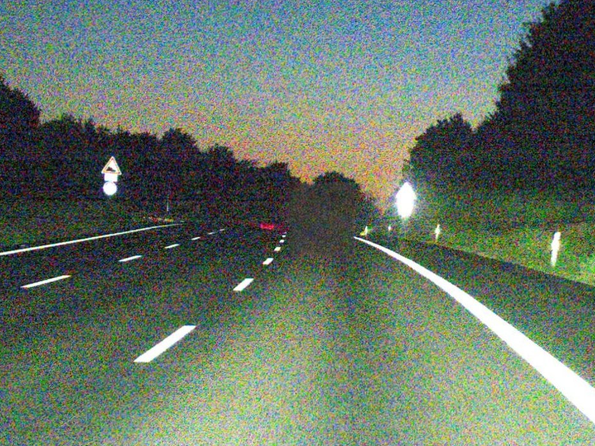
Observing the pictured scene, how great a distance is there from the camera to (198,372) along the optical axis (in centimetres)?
1983

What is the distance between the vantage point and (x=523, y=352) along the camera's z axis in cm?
2282

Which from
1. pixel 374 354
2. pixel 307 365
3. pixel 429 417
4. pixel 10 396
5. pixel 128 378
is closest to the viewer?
pixel 429 417

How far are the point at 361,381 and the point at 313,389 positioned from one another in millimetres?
857

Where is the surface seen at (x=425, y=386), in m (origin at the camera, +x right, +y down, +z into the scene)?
(1.08, 1.37, 18.46)

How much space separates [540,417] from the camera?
15734 mm

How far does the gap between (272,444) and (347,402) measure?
9.89 feet

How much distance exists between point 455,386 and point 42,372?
3.82 meters

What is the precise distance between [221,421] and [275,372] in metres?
4.45

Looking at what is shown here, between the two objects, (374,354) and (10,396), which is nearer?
(10,396)

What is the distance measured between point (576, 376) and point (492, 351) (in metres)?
3.59

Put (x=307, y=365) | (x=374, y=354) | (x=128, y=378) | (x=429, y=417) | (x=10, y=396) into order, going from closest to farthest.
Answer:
(x=429, y=417)
(x=10, y=396)
(x=128, y=378)
(x=307, y=365)
(x=374, y=354)

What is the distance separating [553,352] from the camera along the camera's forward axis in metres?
22.7

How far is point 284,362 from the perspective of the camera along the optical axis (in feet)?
68.7

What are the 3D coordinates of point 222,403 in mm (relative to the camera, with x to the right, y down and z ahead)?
(-575, 1366, 16731)

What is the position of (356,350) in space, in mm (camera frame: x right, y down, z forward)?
(618, 1320, 22796)

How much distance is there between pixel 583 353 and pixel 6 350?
5.95 m

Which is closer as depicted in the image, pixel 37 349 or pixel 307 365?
pixel 307 365

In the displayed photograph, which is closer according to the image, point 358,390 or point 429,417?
point 429,417

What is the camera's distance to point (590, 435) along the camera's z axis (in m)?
14.6

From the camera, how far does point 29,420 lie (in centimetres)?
1544

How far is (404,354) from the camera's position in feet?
72.7

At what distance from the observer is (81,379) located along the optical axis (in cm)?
1874
